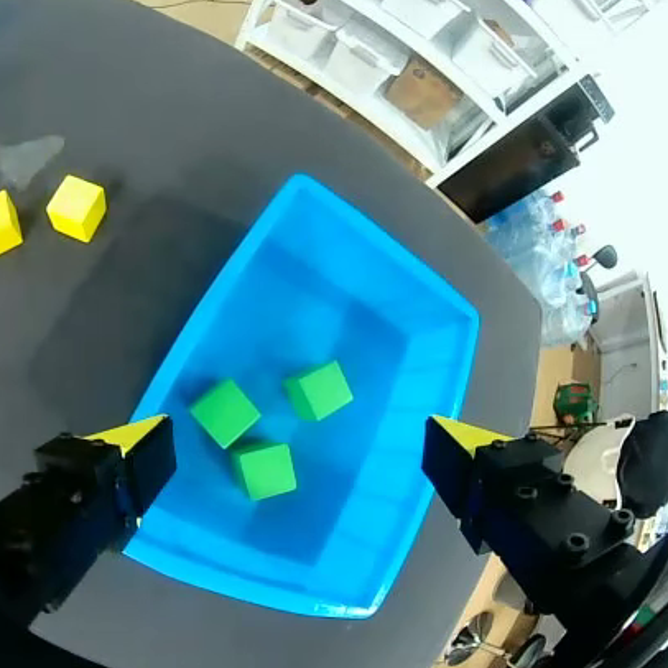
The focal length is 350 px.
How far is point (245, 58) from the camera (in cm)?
31.7
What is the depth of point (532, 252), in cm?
120.7
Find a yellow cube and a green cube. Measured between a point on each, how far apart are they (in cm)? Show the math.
Yellow cube: at (76, 211), depth ≈ 17.6 cm
Green cube: at (318, 392), depth ≈ 20.6 cm
Gap in the image plane ≈ 18.7 cm
Depth gap = 20.6 − 17.6 = 3.0 cm
Total distance = √(gap in the image plane² + depth gap²) = √(18.7² + 3.0²) = 18.9 cm
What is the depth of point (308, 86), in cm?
133.7
